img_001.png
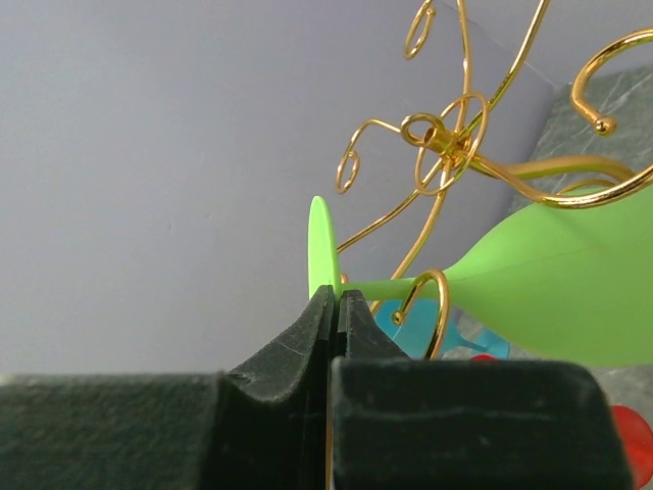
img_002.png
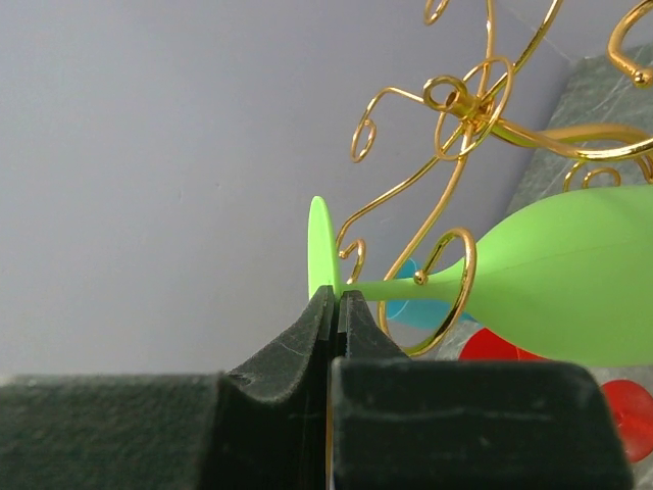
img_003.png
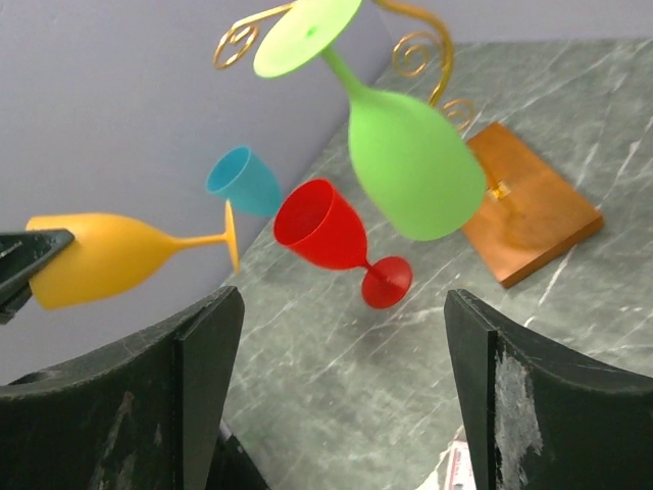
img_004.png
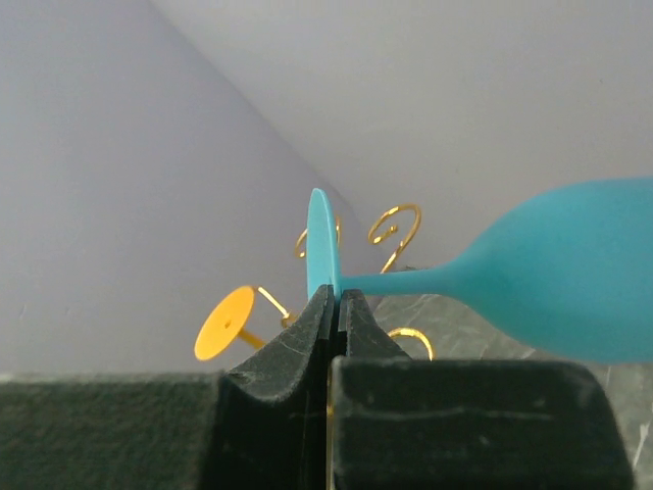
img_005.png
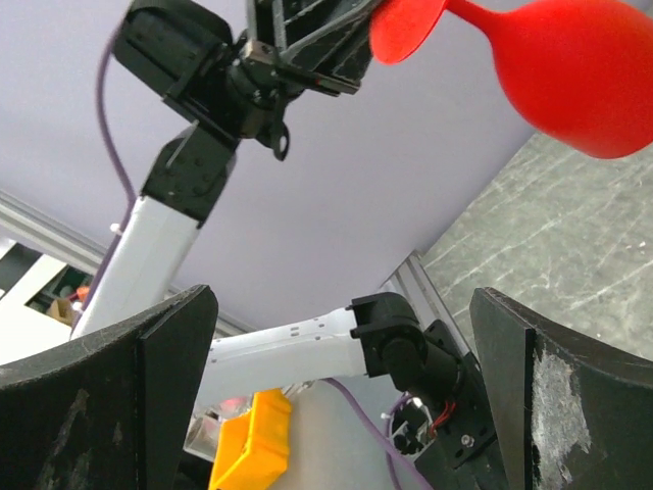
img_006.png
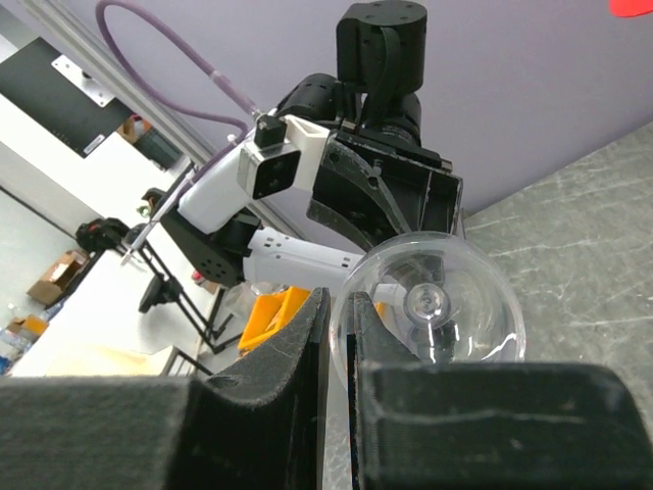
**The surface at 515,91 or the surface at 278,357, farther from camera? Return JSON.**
{"value": "surface at 515,91"}

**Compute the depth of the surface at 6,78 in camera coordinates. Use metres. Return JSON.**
{"value_m": 0.855}

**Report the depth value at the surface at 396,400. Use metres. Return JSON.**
{"value_m": 0.032}

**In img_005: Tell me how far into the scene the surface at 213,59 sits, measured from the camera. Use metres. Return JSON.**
{"value_m": 0.347}

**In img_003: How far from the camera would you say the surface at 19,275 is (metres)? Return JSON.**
{"value_m": 0.358}

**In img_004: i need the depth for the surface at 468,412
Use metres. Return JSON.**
{"value_m": 0.031}

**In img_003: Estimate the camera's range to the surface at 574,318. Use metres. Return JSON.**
{"value_m": 0.401}

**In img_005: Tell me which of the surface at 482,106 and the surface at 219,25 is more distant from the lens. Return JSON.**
{"value": "surface at 482,106"}

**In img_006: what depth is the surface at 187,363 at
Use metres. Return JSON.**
{"value_m": 2.616}

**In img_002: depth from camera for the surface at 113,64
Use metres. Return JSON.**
{"value_m": 0.556}

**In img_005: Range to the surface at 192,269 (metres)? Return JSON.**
{"value_m": 0.765}

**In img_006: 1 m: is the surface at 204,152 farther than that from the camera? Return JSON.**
{"value": false}

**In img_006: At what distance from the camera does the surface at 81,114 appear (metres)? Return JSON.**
{"value_m": 0.923}

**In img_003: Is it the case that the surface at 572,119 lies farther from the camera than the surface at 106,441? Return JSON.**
{"value": true}

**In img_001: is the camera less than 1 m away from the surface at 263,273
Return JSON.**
{"value": true}

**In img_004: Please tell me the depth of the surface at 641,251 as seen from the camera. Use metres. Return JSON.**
{"value_m": 0.147}

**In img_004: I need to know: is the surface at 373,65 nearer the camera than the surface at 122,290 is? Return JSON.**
{"value": true}

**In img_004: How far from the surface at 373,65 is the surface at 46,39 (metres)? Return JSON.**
{"value_m": 0.444}

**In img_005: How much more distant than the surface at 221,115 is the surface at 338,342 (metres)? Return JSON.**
{"value_m": 0.083}

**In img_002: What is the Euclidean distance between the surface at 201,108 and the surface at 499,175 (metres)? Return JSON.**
{"value_m": 0.460}

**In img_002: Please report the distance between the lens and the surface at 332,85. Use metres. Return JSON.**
{"value_m": 0.616}

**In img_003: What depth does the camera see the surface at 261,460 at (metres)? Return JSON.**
{"value_m": 0.543}

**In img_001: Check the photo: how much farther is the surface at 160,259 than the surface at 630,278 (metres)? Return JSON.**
{"value_m": 0.463}

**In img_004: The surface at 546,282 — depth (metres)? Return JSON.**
{"value_m": 0.153}

